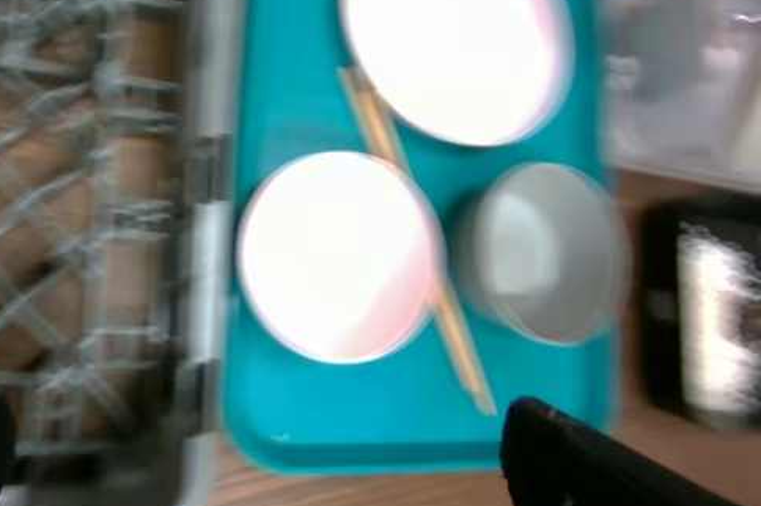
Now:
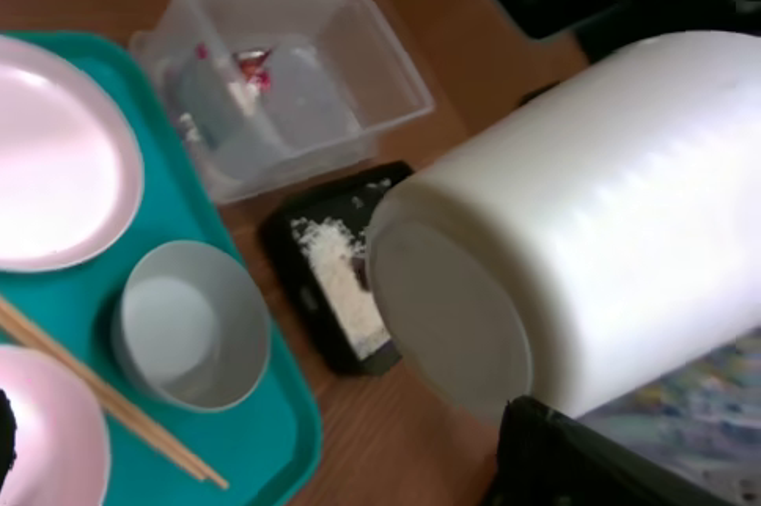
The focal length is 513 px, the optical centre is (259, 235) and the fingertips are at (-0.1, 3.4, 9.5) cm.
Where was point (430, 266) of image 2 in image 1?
out of view
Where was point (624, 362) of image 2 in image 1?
out of view
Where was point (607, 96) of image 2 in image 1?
out of view
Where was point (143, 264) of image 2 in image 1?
[520, 175]
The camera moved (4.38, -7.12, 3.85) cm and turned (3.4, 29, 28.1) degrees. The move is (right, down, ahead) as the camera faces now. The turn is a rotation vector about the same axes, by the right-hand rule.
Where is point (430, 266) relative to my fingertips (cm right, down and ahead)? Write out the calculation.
Same point in image 1: out of view, so can't triangulate
Depth by eye: about 12.7 cm
Right of the camera = (x - centre x) * depth / focal length = (430 - 259) * 12.7 / 513 = 4.2 cm
Down from the camera = (y - centre y) * depth / focal length = (266 - 235) * 12.7 / 513 = 0.8 cm
Offset = (right, down, depth) - fingertips = (4.2, 0.8, 12.7) - (-0.1, 3.4, 9.5) = (4.3, -2.6, 3.2) cm
Would closing now pinch that exact spot? no
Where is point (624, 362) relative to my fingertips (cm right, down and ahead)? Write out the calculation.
Same point in image 1: out of view, so can't triangulate
Depth by eye: about 10.1 cm
Right of the camera = (x - centre x) * depth / focal length = (624 - 259) * 10.1 / 513 = 7.2 cm
Down from the camera = (y - centre y) * depth / focal length = (362 - 235) * 10.1 / 513 = 2.5 cm
Offset = (right, down, depth) - fingertips = (7.2, 2.5, 10.1) - (-0.1, 3.4, 9.5) = (7.3, -0.9, 0.6) cm
Would closing now pinch that exact spot? no
